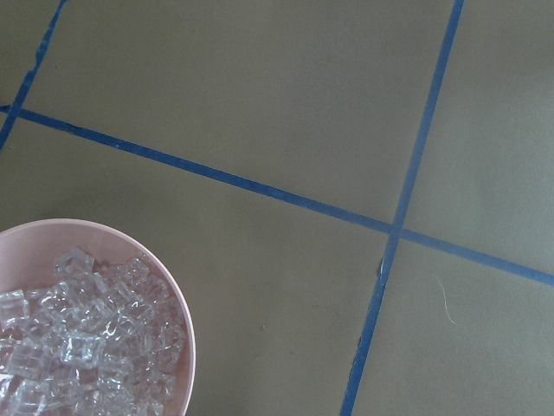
Looking at this photo, is the spot at pixel (115, 282) farther from the camera than the spot at pixel (464, 72)?
=> No.
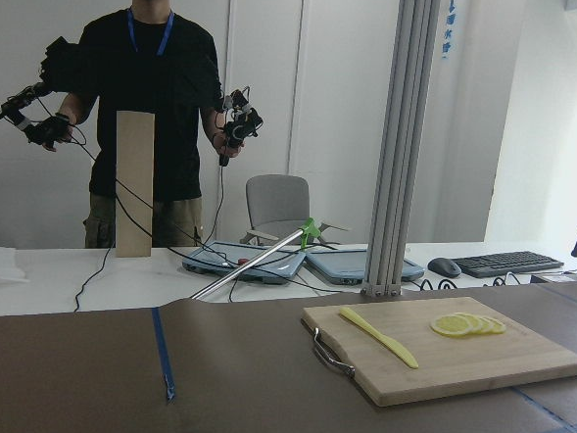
Looking at this photo, is the spot at pixel (289, 365) farther from the camera than the spot at pixel (382, 307)?
=> No.
